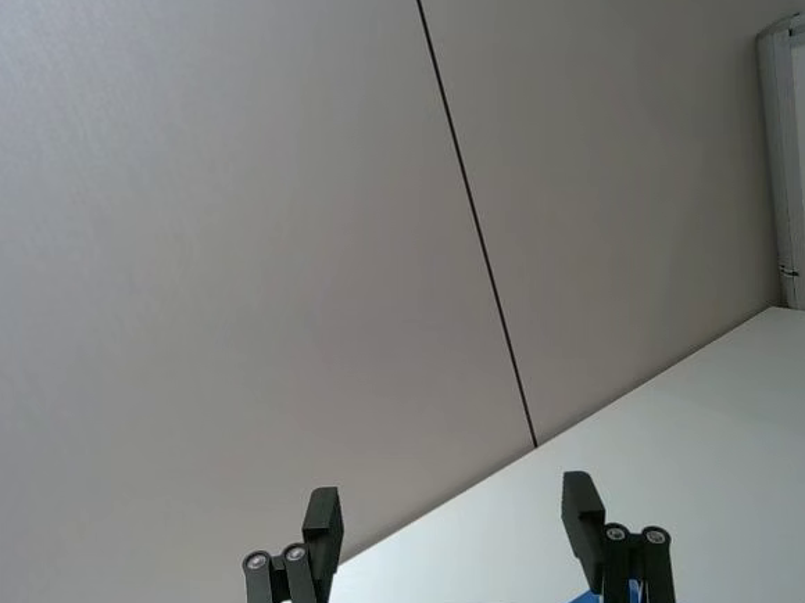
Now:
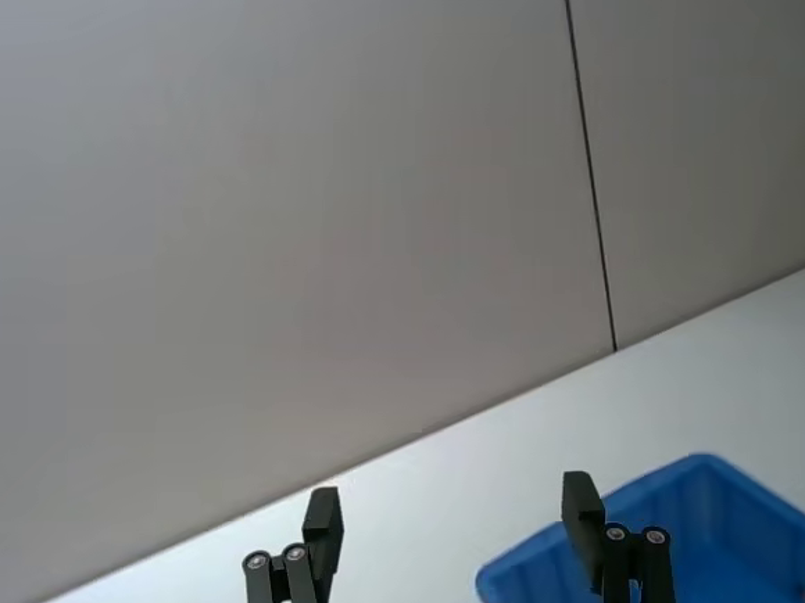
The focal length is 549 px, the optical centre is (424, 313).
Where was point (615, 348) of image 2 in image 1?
[535, 444]
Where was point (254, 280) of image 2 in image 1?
[134, 418]
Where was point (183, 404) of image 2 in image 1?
[50, 569]
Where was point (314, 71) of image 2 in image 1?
[192, 197]
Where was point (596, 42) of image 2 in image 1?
[479, 153]
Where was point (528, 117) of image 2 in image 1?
[419, 227]
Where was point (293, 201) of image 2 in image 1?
[175, 330]
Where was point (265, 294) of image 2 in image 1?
[148, 432]
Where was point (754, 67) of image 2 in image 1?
[628, 168]
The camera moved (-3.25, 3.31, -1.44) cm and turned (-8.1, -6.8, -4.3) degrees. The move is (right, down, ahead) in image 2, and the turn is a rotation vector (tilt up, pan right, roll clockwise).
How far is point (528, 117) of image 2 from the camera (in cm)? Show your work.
In image 1: (419, 227)
Lens distortion: small
With the camera's turn undone = (419, 227) rotated by (8.1, 6.8, 4.3) degrees = (495, 147)
Disparity in x = 495 - 528 = -33 px
Pixels from centre = 495 - 424 = 71 px
Depth = (focal length * move right - pixels from centre * move ahead) / disparity = (549 * (-3.25) - 71 * (-1.44)) / (-33) = (-1784.25 - (-102.24)) / (-33) = -1682.01 / (-33) = 51.0 cm
